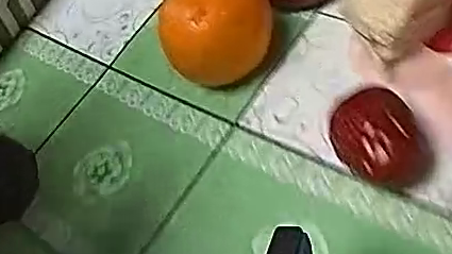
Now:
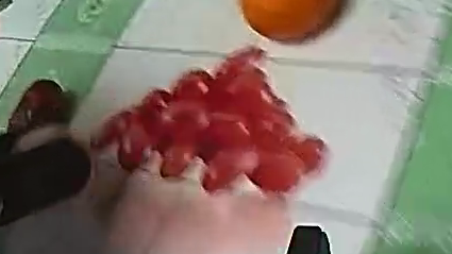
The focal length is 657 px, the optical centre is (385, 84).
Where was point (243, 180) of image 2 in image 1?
out of view
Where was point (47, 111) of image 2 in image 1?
out of view
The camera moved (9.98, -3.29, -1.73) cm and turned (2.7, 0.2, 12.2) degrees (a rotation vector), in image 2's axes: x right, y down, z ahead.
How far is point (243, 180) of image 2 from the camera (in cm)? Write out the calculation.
Match in image 1: out of view, so can't triangulate
Estimated depth ≈ 19.2 cm
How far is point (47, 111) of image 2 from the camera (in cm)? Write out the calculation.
Match in image 1: out of view, so can't triangulate
Estimated depth ≈ 22.6 cm
